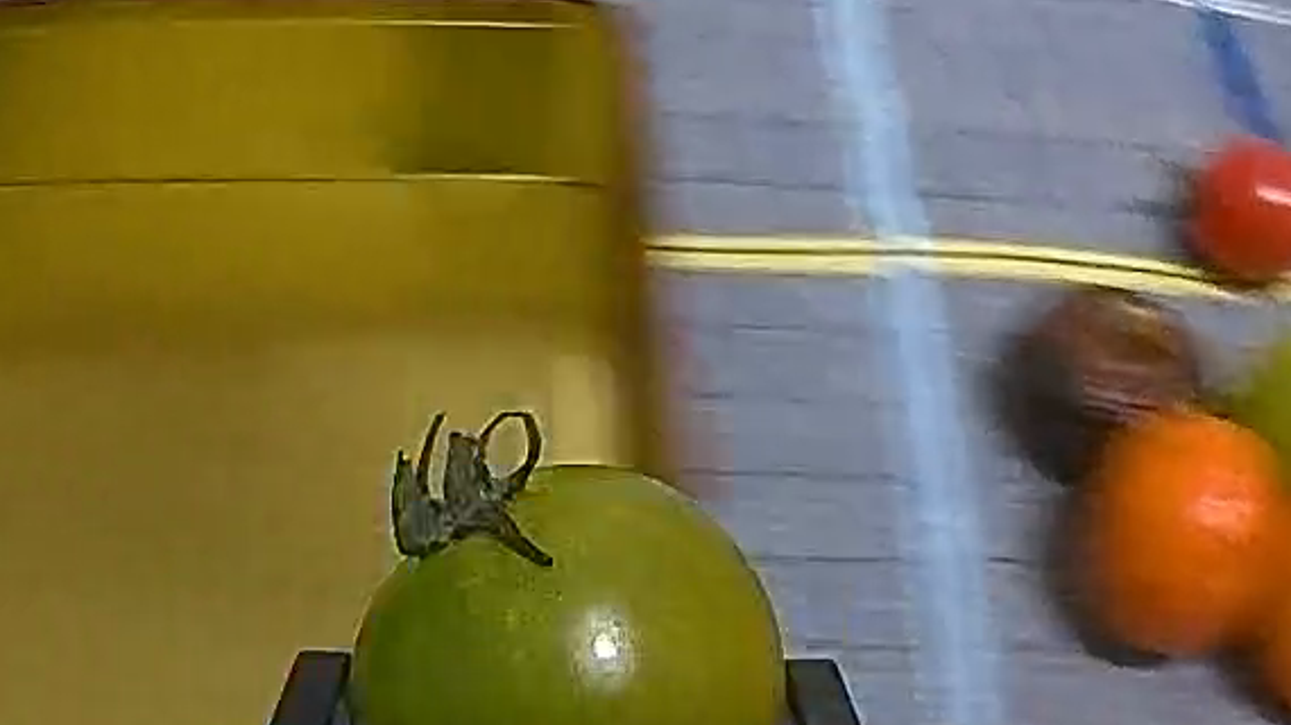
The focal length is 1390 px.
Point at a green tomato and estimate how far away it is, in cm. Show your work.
Location: (571, 714)
Edges: (356, 640), (778, 723)
Size in the image = sqrt((778 - 356)^2 + (723 - 640)^2) = 430 px
Real size: about 3.3 cm
Depth = focal length * real size / size in the image = 1390 * 3.3 / 430 = 10.7 cm
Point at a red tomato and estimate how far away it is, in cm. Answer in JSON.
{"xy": [1262, 214], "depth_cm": 25.7}
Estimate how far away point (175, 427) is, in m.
0.242
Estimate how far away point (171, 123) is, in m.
0.262
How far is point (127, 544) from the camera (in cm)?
22.6
